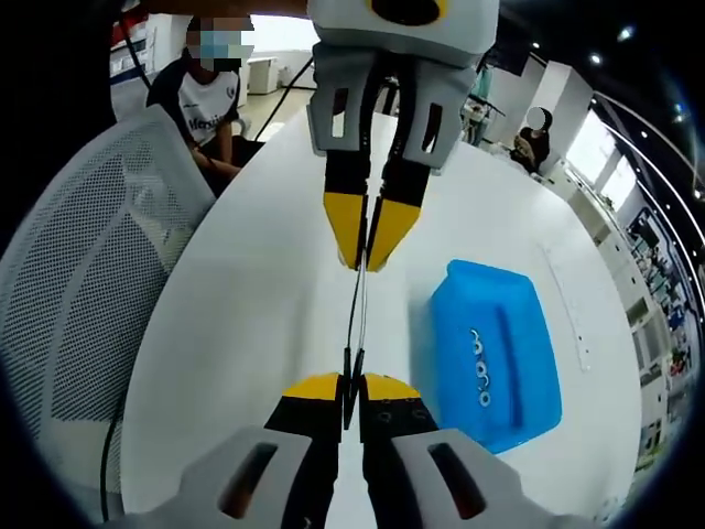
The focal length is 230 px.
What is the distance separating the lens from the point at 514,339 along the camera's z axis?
211 mm

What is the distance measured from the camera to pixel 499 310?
9.44 inches

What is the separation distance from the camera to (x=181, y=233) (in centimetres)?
23.2

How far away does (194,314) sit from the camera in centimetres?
16.8

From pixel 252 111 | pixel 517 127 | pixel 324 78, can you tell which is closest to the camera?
pixel 324 78

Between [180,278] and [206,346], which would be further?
[180,278]

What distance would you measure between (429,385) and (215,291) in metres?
0.209

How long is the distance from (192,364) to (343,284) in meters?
0.157

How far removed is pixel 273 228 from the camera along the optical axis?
0.247m

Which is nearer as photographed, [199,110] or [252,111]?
[199,110]

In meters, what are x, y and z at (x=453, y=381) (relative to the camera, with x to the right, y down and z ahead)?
(0.078, 0.090, 0.159)

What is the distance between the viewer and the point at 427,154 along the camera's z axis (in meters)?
0.101

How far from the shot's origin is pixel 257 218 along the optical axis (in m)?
0.251

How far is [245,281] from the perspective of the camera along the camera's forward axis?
201 mm

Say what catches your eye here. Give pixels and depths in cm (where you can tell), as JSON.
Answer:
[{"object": "white mesh chair", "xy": [99, 285]}, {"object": "blue container", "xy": [519, 374], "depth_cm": 18.9}]

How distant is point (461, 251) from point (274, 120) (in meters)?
2.771

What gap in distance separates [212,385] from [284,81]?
4876 millimetres

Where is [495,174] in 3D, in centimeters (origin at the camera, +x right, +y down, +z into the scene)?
(39.9, -26.9, 53.9)
